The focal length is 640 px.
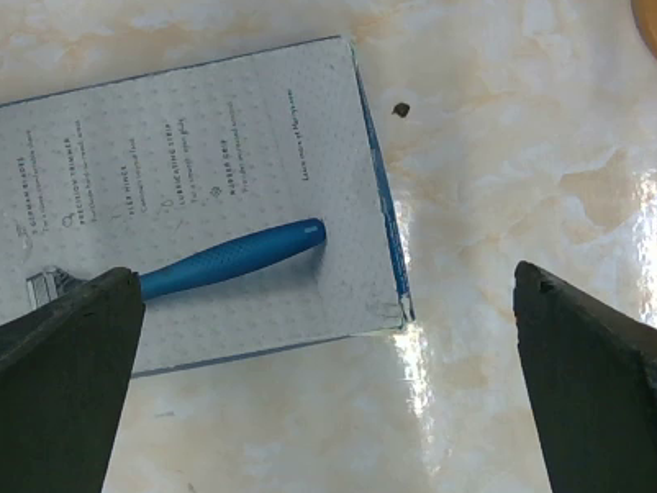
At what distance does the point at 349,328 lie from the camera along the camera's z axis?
0.244m

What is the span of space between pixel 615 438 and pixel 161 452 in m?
0.227

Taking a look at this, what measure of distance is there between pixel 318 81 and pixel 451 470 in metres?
0.172

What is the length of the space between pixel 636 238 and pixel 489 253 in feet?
0.203

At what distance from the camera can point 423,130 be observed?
0.884 feet

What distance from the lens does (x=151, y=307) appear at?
0.246 meters

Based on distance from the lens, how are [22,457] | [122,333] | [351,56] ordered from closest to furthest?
1. [22,457]
2. [122,333]
3. [351,56]

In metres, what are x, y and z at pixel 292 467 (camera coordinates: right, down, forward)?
(-0.016, 0.095, 0.282)

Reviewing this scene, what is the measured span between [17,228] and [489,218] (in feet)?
0.623

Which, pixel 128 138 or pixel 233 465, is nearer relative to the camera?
pixel 128 138

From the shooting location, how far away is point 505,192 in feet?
0.886

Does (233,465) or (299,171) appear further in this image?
(233,465)

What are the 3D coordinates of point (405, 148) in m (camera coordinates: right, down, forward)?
(0.033, -0.042, 0.270)

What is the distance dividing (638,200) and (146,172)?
0.201 m

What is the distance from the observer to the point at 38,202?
9.60 inches

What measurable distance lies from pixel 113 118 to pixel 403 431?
0.175 meters

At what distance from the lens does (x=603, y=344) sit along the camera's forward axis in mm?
100

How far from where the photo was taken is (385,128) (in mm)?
270

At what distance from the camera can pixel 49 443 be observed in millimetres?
104

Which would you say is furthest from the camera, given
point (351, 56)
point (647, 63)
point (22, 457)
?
point (647, 63)

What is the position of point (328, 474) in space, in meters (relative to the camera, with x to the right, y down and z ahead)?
(0.000, 0.097, 0.281)

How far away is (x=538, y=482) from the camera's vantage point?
27.8 centimetres
